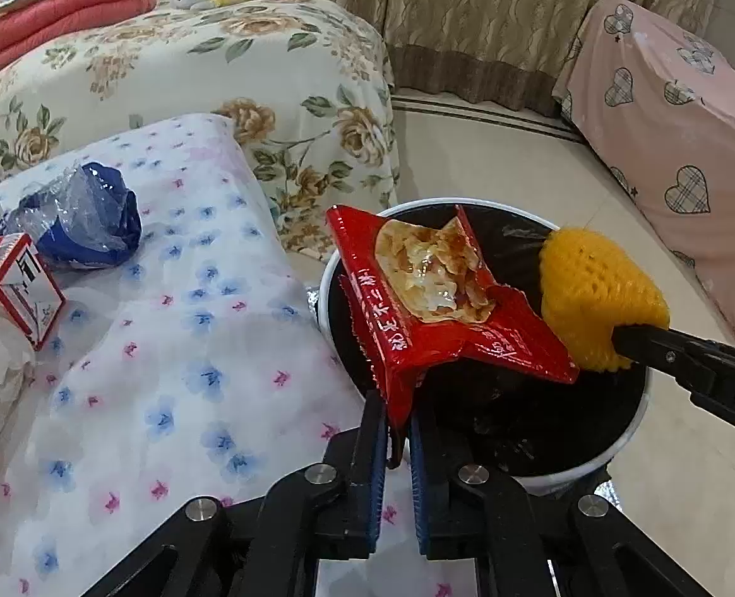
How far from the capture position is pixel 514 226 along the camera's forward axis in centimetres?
27.1

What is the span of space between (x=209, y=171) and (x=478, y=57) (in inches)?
74.95

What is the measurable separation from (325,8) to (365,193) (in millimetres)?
606

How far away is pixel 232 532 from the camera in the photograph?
6.3 cm

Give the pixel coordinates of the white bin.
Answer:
(538,423)

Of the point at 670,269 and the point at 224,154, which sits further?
the point at 670,269

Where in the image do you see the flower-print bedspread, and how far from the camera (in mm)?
[160, 365], 142 mm

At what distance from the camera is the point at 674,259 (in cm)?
109.6

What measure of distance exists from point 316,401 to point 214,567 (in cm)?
8.9

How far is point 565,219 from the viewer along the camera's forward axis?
3.780 feet

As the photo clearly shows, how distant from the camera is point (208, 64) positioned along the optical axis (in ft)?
2.133

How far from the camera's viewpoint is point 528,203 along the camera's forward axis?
46.42 inches

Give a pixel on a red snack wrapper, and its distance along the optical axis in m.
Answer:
(437, 303), 0.114 m

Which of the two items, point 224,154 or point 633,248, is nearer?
point 224,154

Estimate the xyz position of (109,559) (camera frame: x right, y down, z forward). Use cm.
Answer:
(-9.1, 8.8, 8.9)

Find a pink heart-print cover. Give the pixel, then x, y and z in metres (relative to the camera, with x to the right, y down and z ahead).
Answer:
[689,139], at (1.117, -0.570, 0.930)

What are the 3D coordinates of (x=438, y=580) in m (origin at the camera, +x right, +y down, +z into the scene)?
(0.021, 0.092, 0.101)

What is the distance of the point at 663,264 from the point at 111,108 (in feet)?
5.539

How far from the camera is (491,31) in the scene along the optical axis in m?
1.512

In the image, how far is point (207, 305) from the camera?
0.537 feet

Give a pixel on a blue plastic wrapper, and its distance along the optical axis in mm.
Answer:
[82,219], 146 mm

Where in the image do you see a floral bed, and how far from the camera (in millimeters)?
[191, 70], 651 millimeters

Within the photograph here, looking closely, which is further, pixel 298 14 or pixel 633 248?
pixel 633 248
